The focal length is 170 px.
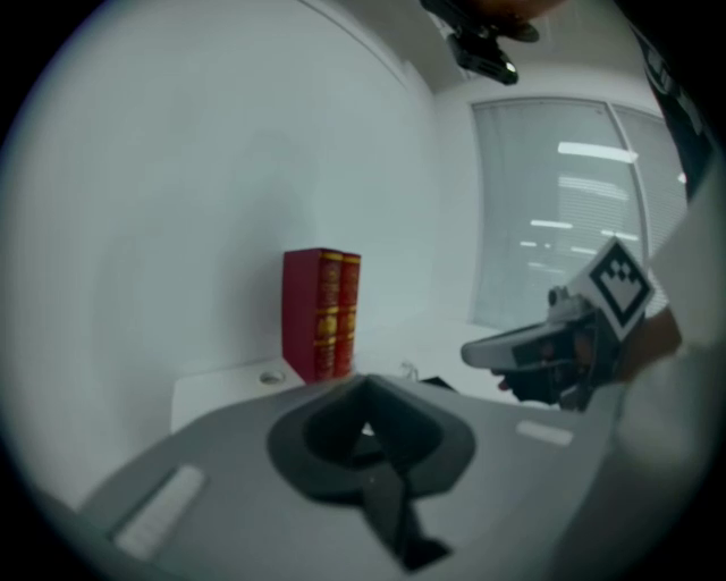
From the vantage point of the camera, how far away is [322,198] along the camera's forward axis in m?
0.428

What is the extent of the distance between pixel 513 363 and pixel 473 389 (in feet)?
0.955

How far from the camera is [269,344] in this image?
0.380 metres

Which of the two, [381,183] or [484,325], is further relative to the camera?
[484,325]

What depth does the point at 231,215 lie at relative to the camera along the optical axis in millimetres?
280

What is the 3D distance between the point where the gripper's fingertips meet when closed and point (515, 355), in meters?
0.117

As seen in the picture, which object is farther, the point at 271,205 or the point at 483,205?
the point at 483,205

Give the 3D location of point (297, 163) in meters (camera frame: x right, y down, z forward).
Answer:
(-0.164, -0.319, 0.355)

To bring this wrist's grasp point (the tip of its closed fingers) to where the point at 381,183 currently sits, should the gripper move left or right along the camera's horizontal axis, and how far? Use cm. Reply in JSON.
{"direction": "right", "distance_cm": 6.2}

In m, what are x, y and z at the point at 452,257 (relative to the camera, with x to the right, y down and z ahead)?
(0.538, -0.207, 0.959)

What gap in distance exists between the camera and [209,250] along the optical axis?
0.857 feet

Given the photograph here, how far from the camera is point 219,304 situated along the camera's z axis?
0.289 metres

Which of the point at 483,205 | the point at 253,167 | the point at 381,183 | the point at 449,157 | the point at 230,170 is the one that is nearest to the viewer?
the point at 230,170

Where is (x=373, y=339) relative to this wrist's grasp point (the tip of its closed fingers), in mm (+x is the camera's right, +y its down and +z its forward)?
(29, 118, 478)

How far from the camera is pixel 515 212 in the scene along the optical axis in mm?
707

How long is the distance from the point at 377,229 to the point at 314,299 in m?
0.421

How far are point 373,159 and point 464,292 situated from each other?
2.738ft

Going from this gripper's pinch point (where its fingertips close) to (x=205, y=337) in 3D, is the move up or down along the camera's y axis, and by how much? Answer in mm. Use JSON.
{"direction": "down", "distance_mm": 42}

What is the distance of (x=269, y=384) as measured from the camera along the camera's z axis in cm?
29.4

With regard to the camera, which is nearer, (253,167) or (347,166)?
(253,167)

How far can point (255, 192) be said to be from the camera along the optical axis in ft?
0.998

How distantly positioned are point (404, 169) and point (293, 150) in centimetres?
52.9

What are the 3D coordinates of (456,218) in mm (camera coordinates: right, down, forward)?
(571, -446, 926)

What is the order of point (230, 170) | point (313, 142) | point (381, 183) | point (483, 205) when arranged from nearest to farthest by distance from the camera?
point (230, 170)
point (313, 142)
point (381, 183)
point (483, 205)

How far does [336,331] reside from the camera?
0.318 meters

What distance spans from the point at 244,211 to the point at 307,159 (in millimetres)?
219

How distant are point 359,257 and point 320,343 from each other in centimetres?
17.9
